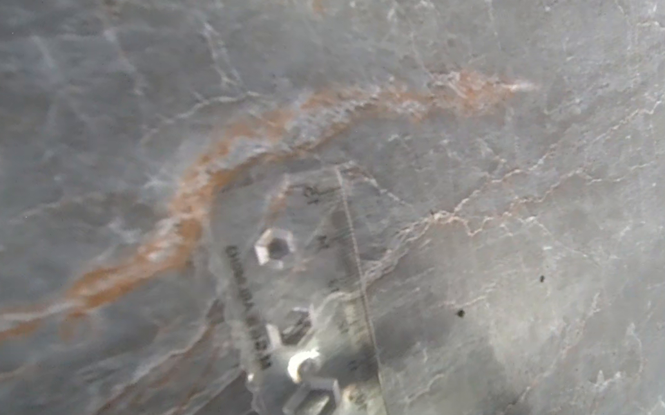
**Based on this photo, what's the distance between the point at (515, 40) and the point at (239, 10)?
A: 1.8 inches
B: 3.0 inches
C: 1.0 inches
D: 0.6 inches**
B: 3.0 inches

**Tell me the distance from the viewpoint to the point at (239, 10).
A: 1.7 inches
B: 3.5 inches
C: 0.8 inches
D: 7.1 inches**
B: 3.5 inches

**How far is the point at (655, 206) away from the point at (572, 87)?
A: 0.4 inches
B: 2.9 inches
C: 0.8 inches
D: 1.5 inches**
B: 2.9 inches

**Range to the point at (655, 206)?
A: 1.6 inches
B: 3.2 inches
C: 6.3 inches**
C: 6.3 inches

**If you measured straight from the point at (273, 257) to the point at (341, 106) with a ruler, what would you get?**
1.3 inches

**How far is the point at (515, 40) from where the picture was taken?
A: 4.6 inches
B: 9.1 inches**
A: 4.6 inches

